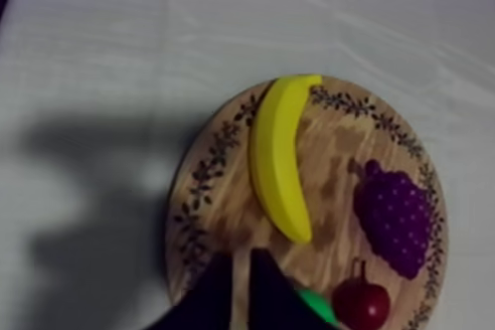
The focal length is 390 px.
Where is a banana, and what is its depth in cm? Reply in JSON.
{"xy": [275, 173], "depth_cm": 29.1}
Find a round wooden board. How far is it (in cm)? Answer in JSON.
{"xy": [354, 132], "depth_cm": 36.3}
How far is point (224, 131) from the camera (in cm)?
30.7
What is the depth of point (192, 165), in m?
0.293
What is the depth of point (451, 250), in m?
0.415
